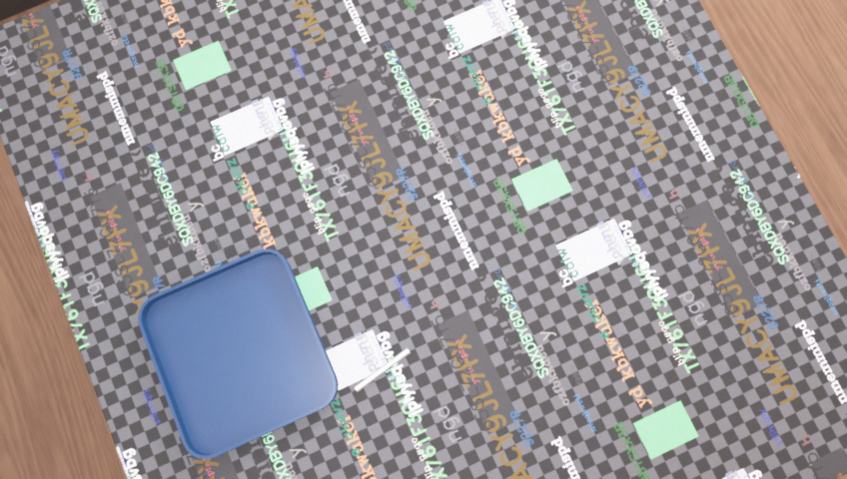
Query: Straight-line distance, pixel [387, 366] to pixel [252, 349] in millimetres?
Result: Around 173 mm
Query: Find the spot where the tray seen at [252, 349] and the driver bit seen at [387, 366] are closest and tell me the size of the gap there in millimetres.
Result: Around 20 mm
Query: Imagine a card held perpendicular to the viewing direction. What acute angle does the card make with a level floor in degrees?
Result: Around 11 deg
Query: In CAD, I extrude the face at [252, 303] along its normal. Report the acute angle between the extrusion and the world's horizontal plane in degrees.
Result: Around 90 deg
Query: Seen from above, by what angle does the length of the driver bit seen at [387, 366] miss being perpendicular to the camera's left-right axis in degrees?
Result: Around 56 deg
